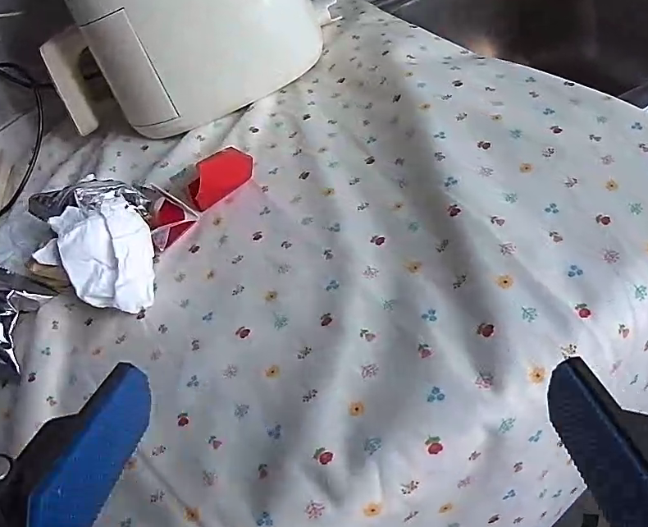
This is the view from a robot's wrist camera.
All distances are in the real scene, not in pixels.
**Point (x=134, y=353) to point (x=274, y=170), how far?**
15.9cm

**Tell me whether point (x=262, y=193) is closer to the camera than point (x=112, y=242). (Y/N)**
N

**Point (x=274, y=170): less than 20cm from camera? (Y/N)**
N

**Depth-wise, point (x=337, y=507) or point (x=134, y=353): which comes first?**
Point (x=337, y=507)

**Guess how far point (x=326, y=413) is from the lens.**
21.3cm

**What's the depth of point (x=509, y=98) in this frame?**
30.4cm

